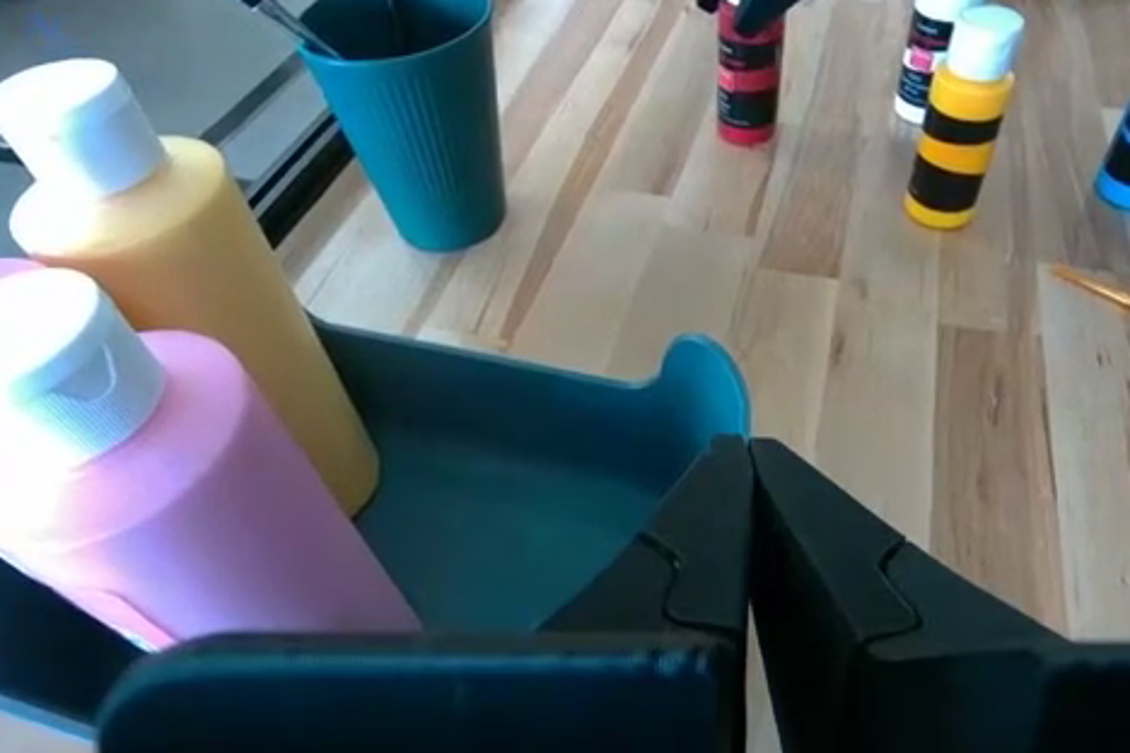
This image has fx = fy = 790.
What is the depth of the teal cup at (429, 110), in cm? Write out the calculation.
True size ≈ 6.5 cm
Opposite edges: (336, 117), (495, 106)
Size in pixels = √((495 - 336)² + (117 - 106)²) = 159 px
Distance from the camera = focal length × true size / size in pixels = 790 × 6.5 / 159 = 32.3 cm
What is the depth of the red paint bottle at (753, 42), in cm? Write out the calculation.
True size ≈ 3.0 cm
Opposite edges: (720, 42), (781, 42)
Size in pixels = 781 - 720 = 61 px
Distance from the camera = focal length × true size / size in pixels = 790 × 3.0 / 61 = 38.9 cm
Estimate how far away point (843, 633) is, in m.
0.06
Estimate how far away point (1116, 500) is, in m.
0.28
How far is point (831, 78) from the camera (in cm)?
47.7
